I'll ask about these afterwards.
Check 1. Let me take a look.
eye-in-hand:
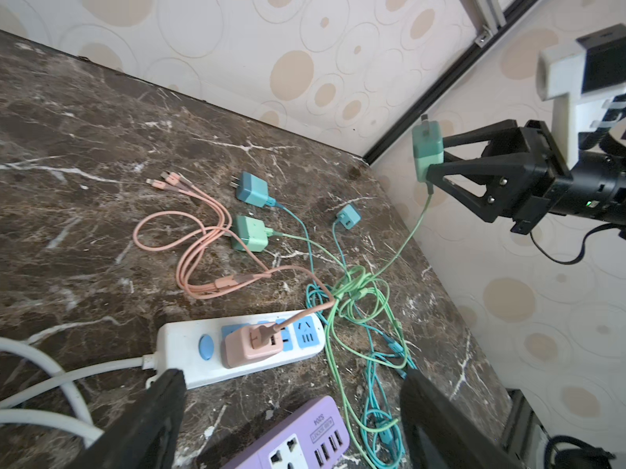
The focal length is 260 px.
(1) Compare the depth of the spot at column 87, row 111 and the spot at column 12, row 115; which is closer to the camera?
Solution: spot at column 12, row 115
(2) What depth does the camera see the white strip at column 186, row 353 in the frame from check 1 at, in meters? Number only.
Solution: 0.220
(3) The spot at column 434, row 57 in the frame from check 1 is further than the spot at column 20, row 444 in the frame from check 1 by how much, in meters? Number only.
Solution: 0.553
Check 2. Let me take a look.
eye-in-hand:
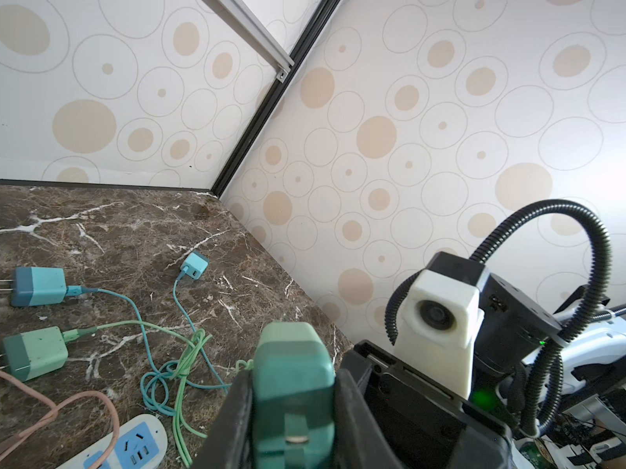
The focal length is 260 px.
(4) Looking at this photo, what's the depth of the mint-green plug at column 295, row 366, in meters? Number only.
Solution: 0.086
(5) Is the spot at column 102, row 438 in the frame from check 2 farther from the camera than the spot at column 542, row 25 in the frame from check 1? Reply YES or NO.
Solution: NO.
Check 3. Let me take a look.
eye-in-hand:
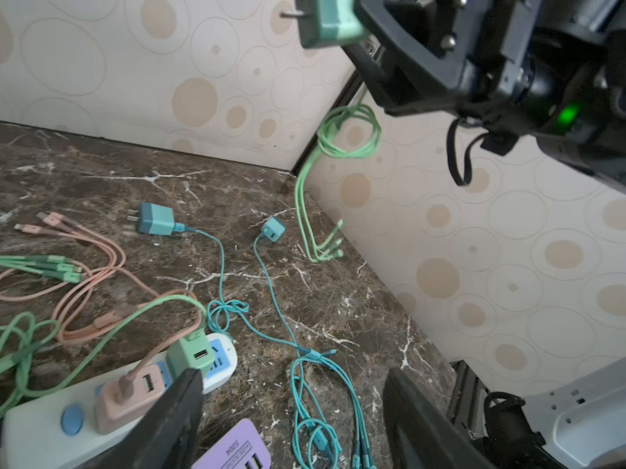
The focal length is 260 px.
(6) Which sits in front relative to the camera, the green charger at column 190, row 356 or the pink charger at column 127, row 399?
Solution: pink charger
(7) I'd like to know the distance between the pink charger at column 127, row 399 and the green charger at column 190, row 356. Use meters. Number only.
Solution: 0.053
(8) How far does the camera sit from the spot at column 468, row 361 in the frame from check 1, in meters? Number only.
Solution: 0.599
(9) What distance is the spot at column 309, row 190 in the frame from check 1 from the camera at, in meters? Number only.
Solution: 0.555
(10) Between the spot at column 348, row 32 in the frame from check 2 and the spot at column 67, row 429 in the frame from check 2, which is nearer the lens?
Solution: spot at column 67, row 429 in the frame from check 2
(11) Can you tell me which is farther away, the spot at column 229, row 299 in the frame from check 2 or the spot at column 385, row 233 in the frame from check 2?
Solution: spot at column 385, row 233 in the frame from check 2
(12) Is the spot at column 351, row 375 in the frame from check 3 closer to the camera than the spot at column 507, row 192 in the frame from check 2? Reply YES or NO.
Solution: YES.
